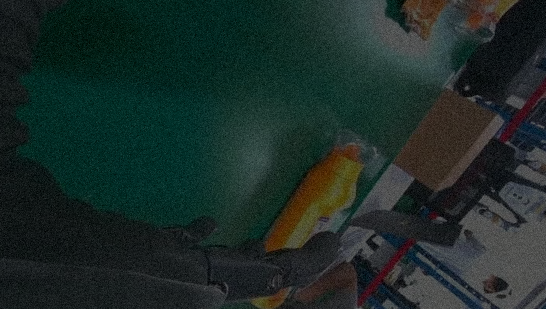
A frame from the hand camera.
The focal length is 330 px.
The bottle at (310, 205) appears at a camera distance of 419 mm.
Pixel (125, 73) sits 180 mm from the camera.
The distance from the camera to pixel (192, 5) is 187 mm.
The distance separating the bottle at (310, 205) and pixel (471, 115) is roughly 484 mm.
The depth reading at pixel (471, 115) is 704 mm.
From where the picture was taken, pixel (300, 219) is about 422 mm away.
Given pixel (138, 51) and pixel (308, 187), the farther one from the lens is pixel (308, 187).
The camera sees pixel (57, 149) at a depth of 176 mm.
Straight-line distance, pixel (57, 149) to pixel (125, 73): 57 mm.
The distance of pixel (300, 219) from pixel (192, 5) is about 300 mm.
